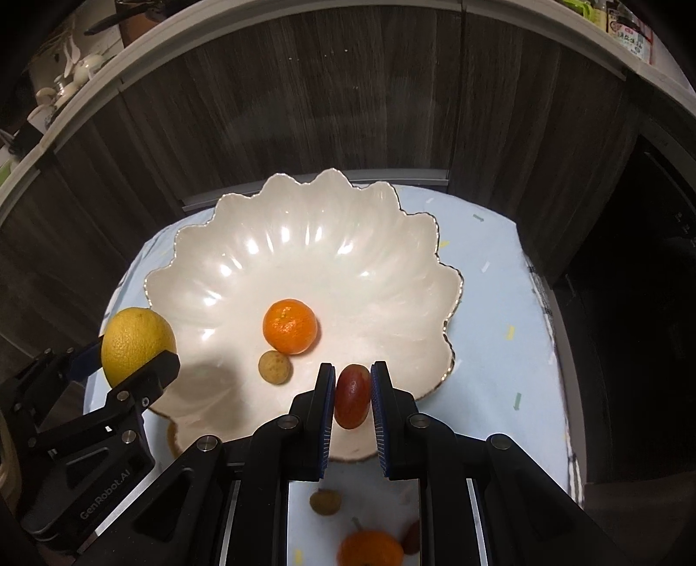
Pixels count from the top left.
A helper must lay a rope straight from the camera to one object. Which requires the shortest rope, the small red oval fruit at (x=351, y=395) or the small tan round fruit at (x=275, y=368)?
The small red oval fruit.

Which side should I shove the pale blue cloth at (x=492, y=306) from, left or right, so it slides out of the frame across the closer side edge?
Left.

If a fog effect that thickens with distance were added to this image, which of the small red oval fruit at (x=351, y=395) or the small tan round fruit at (x=275, y=368) would look more washed out?
The small tan round fruit.

